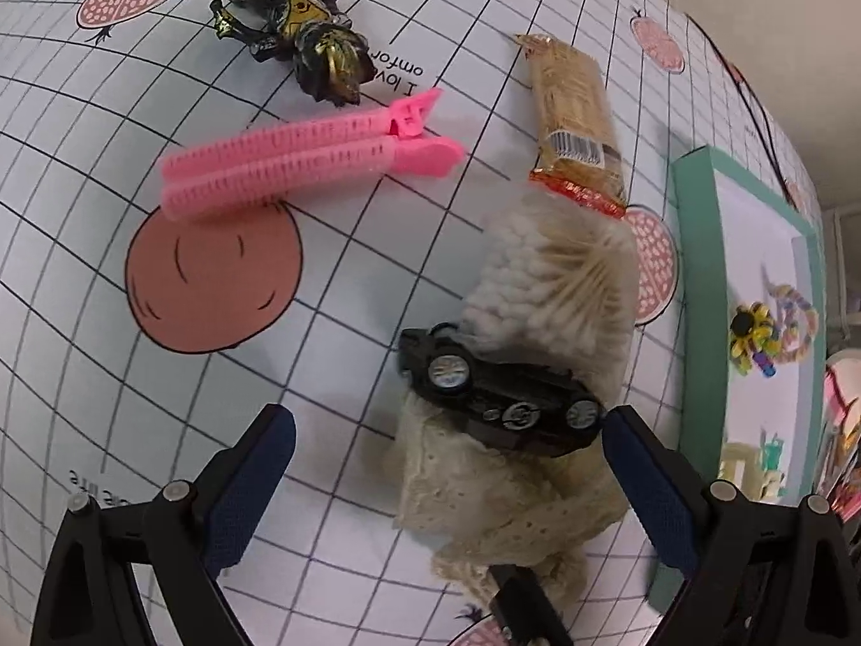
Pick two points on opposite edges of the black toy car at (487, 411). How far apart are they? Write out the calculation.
Physical size ≈ 2.5 cm
Edge pixels: (476, 440), (508, 363)
Apparent size = √((508 − 476)² + (440 − 363)²) = 83 px
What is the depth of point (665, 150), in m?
0.212
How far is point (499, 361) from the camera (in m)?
0.120
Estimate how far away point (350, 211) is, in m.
0.139
